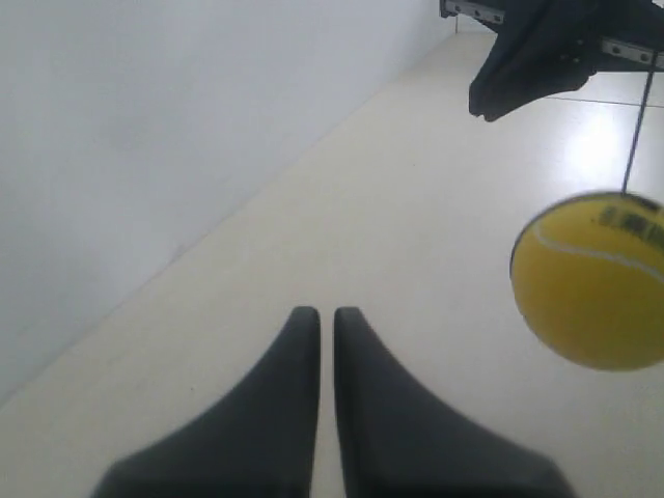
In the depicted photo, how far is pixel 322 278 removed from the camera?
52.2 cm

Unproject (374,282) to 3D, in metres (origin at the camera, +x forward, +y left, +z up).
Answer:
(0.505, -0.044, -0.056)

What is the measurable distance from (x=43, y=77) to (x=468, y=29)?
104.4 centimetres

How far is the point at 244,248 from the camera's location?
1.911ft

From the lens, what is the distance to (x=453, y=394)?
1.278 ft

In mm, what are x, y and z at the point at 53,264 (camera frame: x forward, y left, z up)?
(446, 239, -33)

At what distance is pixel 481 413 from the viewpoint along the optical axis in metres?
0.374

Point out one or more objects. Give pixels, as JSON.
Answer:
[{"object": "ball", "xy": [591, 281]}]

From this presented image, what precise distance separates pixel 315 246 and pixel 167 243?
161 millimetres

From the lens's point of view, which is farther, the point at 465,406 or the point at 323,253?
the point at 323,253

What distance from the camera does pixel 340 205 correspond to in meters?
0.632

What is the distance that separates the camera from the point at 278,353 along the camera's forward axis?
8.9 centimetres

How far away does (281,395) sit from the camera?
7.4cm

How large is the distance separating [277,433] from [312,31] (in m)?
0.682

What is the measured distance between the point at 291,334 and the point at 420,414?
0.112 feet

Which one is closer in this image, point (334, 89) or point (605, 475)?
point (605, 475)

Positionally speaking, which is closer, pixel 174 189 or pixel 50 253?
pixel 50 253

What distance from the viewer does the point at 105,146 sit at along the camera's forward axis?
0.460 meters
